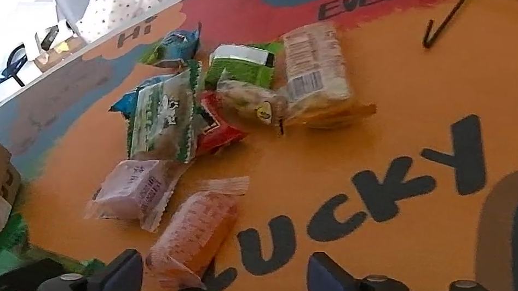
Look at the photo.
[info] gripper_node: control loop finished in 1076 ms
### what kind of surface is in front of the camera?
a painted, mostly orange surface

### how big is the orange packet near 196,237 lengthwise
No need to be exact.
My estimate is 0.07 meters.

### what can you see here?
a bunch of small wrapped snack packets, black painted lettering and dark gripper parts at the bottom edge.

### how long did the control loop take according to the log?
the log says it took 1076 ms.

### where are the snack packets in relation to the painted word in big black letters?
they're on the orange surface, mostly above and to the left of the word.

